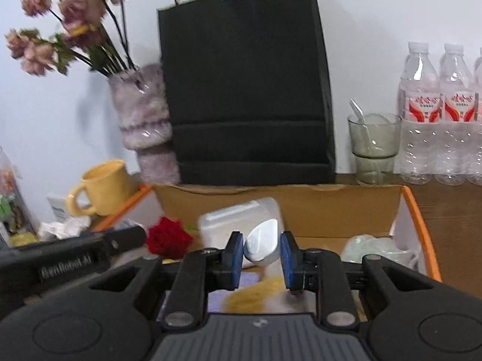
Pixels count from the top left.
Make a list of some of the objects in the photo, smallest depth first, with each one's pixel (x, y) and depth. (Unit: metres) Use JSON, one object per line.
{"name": "crumpled plastic bag", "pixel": [356, 247], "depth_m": 0.215}
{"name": "clear plastic container", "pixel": [215, 228], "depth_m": 0.278}
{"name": "red rose", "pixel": [167, 239], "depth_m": 0.297}
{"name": "cardboard box", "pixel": [324, 216], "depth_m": 0.311}
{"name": "clear plastic bottle", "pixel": [420, 101], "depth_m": 0.344}
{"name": "clear plastic bottle", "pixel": [452, 161], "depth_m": 0.375}
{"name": "crumpled plastic bag", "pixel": [72, 227], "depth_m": 0.392}
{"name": "yellow mug", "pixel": [108, 185], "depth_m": 0.436}
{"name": "marbled flower vase", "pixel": [139, 102], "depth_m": 0.438}

